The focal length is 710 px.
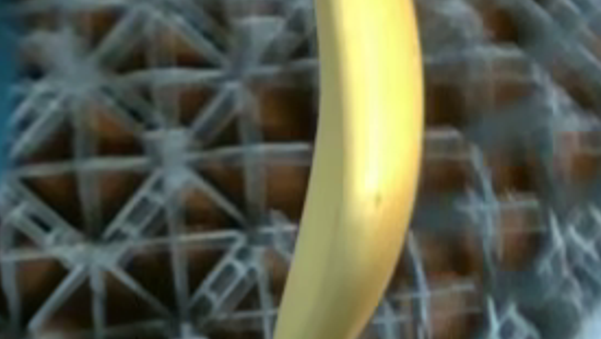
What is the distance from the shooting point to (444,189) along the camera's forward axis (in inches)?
13.91

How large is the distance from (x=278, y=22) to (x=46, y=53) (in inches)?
4.21

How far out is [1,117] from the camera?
25.3 cm

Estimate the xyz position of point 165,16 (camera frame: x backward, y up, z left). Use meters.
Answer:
(-0.332, 0.070, 0.063)

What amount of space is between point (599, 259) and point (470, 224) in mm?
68

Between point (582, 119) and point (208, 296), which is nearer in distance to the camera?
point (208, 296)

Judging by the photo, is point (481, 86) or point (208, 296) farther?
point (481, 86)

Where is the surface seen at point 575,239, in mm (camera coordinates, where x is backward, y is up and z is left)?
(-360, -36, -138)

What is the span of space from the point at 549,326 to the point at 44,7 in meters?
0.284

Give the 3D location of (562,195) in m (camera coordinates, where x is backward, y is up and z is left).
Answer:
(-0.363, -0.014, -0.132)

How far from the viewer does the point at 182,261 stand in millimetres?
323

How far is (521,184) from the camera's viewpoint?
36.0 centimetres

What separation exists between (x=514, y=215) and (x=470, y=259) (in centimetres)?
3.1

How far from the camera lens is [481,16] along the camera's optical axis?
0.358m

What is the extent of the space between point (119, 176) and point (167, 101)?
4.1 centimetres

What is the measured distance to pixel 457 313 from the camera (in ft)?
1.133

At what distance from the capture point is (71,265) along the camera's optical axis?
314 mm

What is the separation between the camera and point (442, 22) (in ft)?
1.163

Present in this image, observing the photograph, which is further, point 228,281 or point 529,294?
point 529,294

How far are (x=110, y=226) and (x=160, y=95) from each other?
0.211 ft

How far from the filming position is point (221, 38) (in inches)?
13.21
